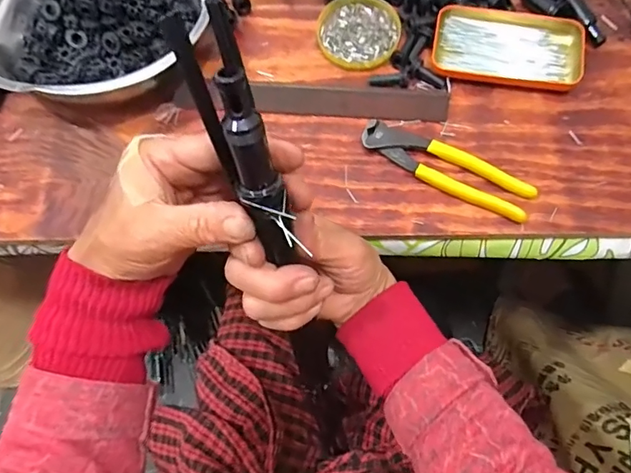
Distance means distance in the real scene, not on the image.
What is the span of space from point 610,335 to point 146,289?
0.839 m

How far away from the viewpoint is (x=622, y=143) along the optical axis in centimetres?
41.9

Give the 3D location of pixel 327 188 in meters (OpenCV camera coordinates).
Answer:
(0.013, -0.045, 0.439)

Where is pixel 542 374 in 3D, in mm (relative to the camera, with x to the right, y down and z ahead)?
(393, 238, 756)

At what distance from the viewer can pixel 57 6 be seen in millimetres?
503

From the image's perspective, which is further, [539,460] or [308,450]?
[308,450]

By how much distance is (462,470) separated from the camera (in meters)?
0.285

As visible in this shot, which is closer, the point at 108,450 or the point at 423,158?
the point at 108,450

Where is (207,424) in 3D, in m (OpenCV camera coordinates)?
(-0.118, 0.211, 0.533)

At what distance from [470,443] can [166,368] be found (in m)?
1.028

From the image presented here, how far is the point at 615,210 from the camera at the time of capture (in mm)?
395

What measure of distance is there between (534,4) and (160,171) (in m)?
0.422

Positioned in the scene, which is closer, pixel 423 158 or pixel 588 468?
pixel 423 158

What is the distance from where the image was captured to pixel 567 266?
1028mm

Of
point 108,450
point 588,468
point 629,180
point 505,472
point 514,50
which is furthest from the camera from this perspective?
point 588,468

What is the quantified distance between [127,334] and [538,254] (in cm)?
35.4

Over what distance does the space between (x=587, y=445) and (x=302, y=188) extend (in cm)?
59.3

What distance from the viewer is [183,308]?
117.9 cm

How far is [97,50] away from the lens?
0.504 m

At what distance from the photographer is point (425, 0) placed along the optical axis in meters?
0.485

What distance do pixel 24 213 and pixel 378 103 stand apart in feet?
1.125

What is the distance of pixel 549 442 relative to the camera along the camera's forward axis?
2.330ft

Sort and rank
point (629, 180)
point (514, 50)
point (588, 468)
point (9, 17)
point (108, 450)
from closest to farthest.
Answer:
point (108, 450), point (629, 180), point (514, 50), point (9, 17), point (588, 468)
